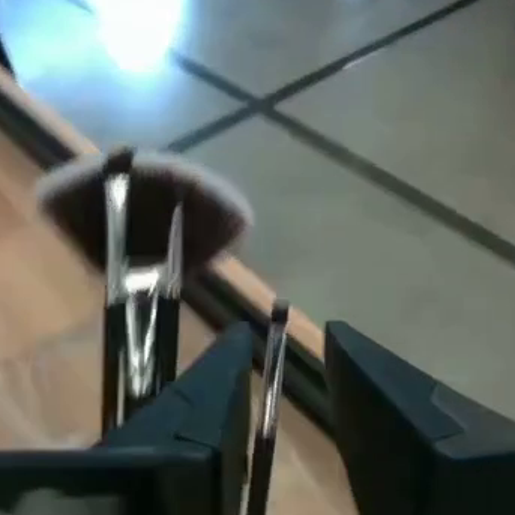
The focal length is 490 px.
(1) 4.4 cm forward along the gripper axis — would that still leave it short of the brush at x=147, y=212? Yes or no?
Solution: Yes
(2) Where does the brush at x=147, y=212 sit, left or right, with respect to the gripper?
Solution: Left
